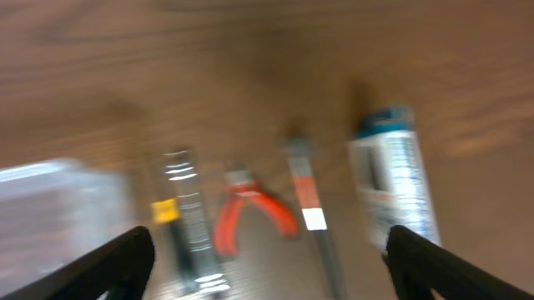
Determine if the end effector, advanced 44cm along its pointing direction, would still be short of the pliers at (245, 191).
no
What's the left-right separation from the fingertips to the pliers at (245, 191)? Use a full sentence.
Compared with the fingertips, the pliers at (245, 191) sits off to the side by 2.2cm left.
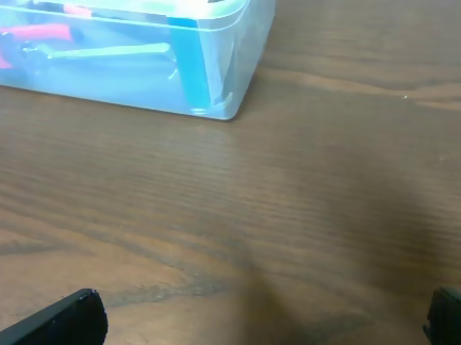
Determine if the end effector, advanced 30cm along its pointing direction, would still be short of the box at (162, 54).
no
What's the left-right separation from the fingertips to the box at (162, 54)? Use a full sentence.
Compared with the fingertips, the box at (162, 54) sits off to the side by 6.6cm left.
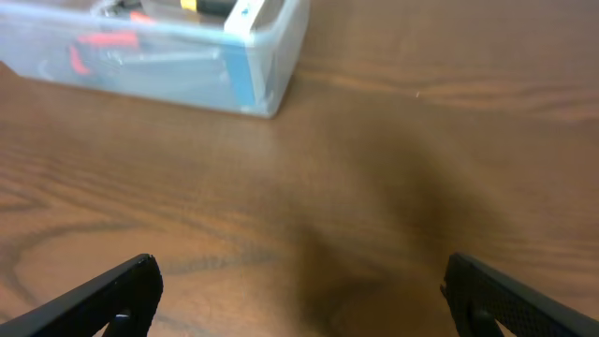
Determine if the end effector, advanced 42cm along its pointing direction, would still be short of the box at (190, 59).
no
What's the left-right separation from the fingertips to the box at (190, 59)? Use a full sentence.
Compared with the fingertips, the box at (190, 59) sits off to the side by 8.7cm left.
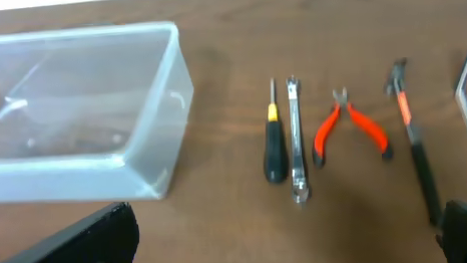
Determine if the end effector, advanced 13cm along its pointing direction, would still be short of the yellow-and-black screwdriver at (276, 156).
yes
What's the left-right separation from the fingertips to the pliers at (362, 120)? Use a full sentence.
Compared with the fingertips, the pliers at (362, 120) sits off to the side by 8.8cm right.
